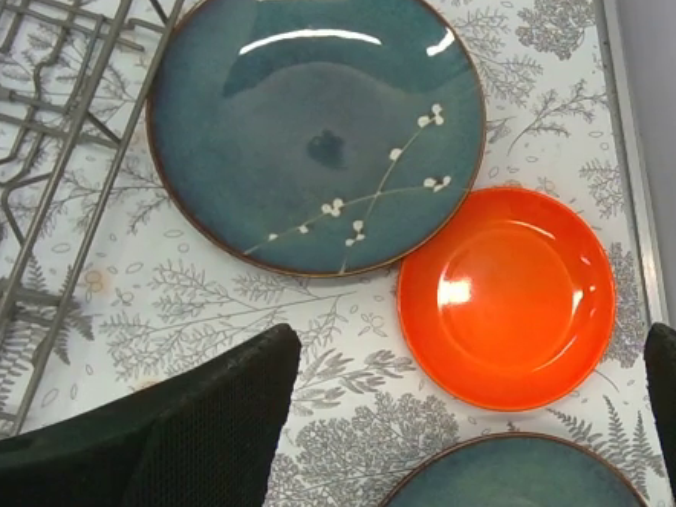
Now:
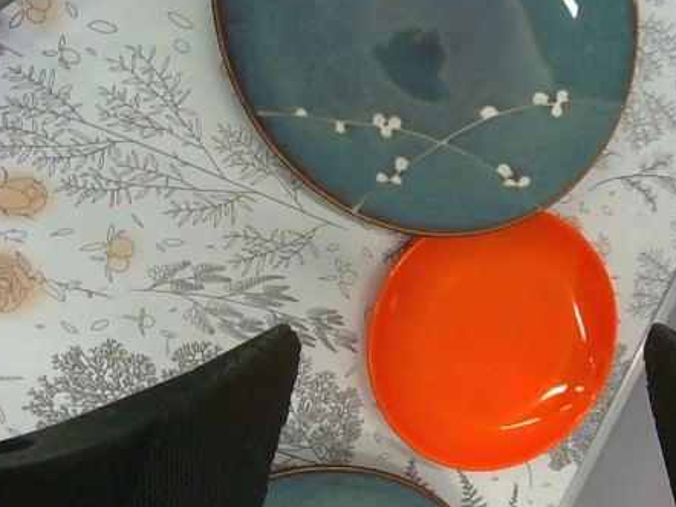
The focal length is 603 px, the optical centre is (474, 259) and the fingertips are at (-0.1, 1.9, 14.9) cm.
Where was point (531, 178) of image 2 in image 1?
[450, 175]
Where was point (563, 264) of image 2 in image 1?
[518, 215]
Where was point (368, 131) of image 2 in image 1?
[323, 219]
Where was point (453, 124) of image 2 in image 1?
[377, 177]
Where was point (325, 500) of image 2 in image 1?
[456, 482]
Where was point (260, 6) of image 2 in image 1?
[209, 191]
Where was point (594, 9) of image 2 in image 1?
[419, 40]
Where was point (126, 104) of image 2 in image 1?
[173, 304]
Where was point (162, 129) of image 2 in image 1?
[202, 304]
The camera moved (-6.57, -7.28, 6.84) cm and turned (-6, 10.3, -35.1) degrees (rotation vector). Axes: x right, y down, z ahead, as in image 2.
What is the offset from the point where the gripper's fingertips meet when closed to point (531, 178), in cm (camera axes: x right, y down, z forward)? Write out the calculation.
Same point in image 1: (450, 175)
Lens distortion: small
With the camera's turn undone = (450, 175) rotated by (6, -10.3, 35.1) degrees = (419, 80)
Shift in x = 419 - 531 = -112 px
Pixels from centre = 419 - 474 = -55 px
Depth = (focal length * move right - pixels from centre * move ahead) / shift = (603 * (-6.57) - (-55) * 6.84) / (-112) = (-3961.71 - (-376.2)) / (-112) = -3585.51 / (-112) = 32.0 cm
Right of the camera = (x - centre x) * depth / focal length = (531 - 474) * 32.0 / 603 = 3.0 cm
Down from the camera = (y - centre y) * depth / focal length = (178 - 259) * 32.0 / 603 = -4.3 cm
Offset = (right, down, depth) - fingertips = (3.0, -4.3, 32.0) - (-0.1, 1.9, 14.9) = (3.1, -6.2, 17.1) cm
Would the fingertips close on that exact spot? no
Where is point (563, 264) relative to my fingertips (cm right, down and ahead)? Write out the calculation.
Same point in image 1: (518, 215)
Lens distortion: small
With the camera's turn undone = (518, 215) rotated by (6, -10.3, 35.1) degrees = (452, 156)
Shift in x = 452 - 563 = -111 px
Pixels from centre = 452 - 474 = -22 px
Depth = (focal length * move right - pixels from centre * move ahead) / shift = (603 * (-6.57) - (-22) * 6.84) / (-111) = (-3961.71 - (-150.48)) / (-111) = -3811.23 / (-111) = 34.3 cm
Right of the camera = (x - centre x) * depth / focal length = (563 - 474) * 34.3 / 603 = 5.1 cm
Down from the camera = (y - centre y) * depth / focal length = (264 - 259) * 34.3 / 603 = 0.3 cm
Offset = (right, down, depth) - fingertips = (5.1, 0.3, 34.3) - (-0.1, 1.9, 14.9) = (5.2, -1.6, 19.4) cm
Would the fingertips close on that exact spot? no
